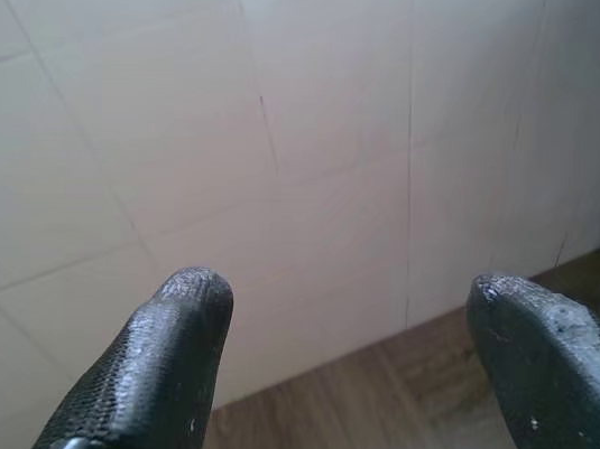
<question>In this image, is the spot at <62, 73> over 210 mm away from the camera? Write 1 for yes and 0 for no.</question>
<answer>1</answer>
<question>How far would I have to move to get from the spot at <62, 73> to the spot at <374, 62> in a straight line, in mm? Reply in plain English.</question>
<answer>The distance from the spot at <62, 73> to the spot at <374, 62> is 330 mm.</answer>
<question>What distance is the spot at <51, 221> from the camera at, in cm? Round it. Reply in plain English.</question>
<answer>From where the picture was taken, the spot at <51, 221> is about 54 cm away.</answer>
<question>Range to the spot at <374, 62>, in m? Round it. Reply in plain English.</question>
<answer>Along the camera's viewing axis, the spot at <374, 62> is 0.54 m out.</answer>
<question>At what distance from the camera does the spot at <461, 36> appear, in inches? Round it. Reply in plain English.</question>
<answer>The distance from the camera to the spot at <461, 36> is 22 in.</answer>
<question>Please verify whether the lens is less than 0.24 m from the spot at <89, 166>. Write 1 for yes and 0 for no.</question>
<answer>0</answer>
